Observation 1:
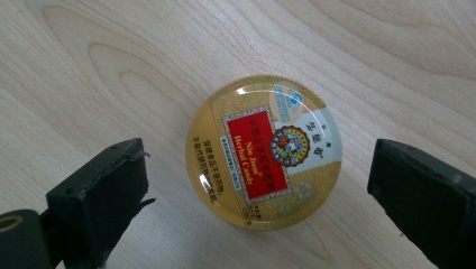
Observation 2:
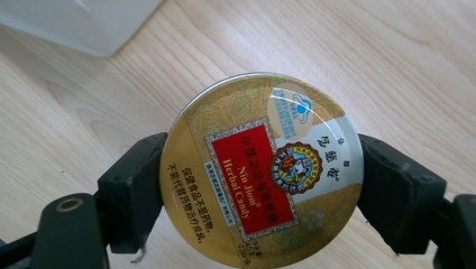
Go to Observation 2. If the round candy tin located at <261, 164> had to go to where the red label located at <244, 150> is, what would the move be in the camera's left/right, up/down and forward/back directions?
Left: 0.6 cm, up: 0.4 cm, back: 0.1 cm.
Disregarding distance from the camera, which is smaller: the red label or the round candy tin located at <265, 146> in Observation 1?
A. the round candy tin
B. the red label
B. the red label
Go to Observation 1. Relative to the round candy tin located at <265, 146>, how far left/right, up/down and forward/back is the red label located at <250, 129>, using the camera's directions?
Left: 0.6 cm, up: 0.7 cm, back: 0.1 cm.
